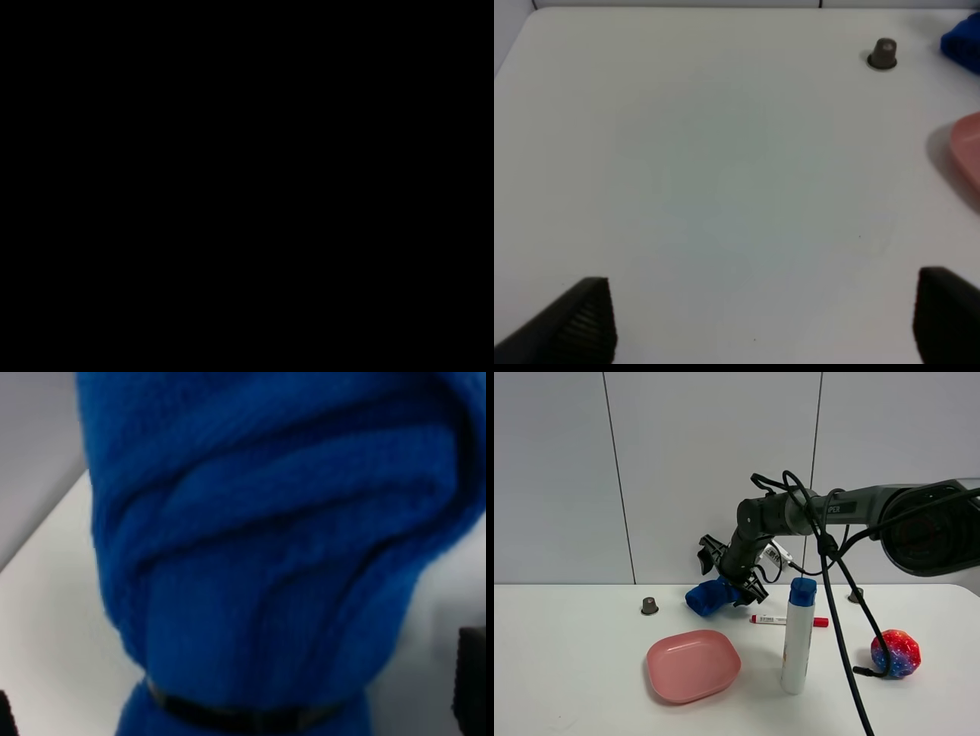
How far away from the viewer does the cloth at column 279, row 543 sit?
approximately 0.104 m
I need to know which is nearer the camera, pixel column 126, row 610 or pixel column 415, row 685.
pixel column 126, row 610
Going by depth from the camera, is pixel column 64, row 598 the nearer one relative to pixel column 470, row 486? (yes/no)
no
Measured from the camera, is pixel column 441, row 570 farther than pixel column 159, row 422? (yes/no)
yes
